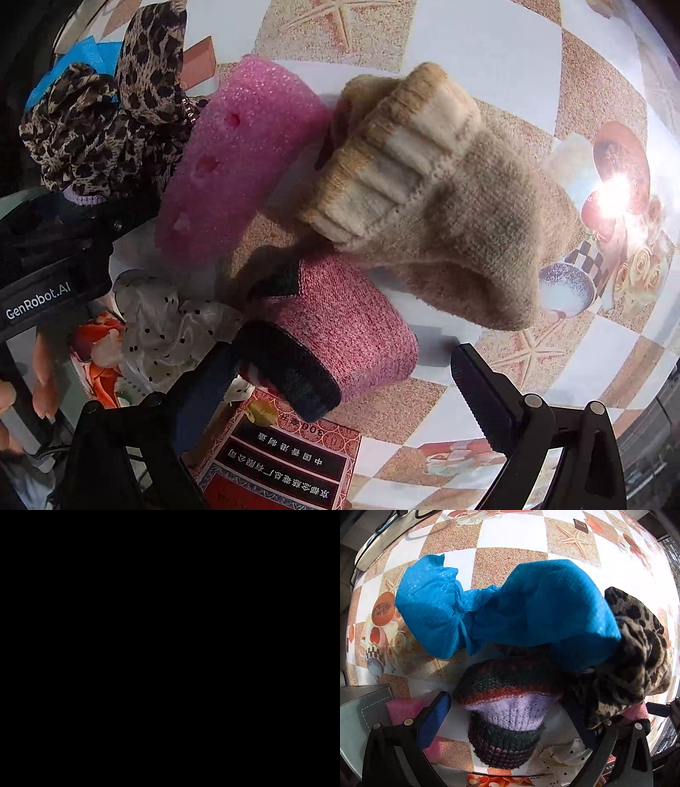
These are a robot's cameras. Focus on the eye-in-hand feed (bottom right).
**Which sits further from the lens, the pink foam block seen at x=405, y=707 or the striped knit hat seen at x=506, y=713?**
the pink foam block

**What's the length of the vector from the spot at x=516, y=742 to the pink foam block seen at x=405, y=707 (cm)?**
10.1 centimeters

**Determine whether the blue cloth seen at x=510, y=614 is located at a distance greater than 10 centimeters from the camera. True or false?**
false

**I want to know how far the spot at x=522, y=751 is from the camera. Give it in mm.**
62 millimeters

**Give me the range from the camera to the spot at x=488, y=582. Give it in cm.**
10.0 centimeters

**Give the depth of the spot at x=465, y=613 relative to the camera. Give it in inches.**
2.8 inches

